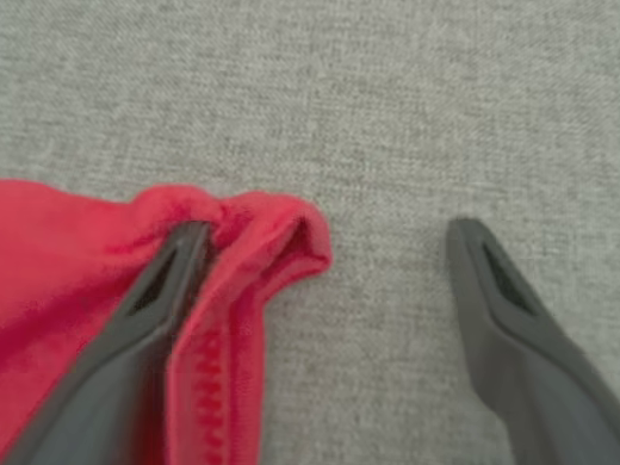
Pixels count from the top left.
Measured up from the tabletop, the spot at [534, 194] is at 0.0 cm.
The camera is 9.3 cm above the tabletop.
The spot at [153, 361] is 1.6 cm above the tabletop.
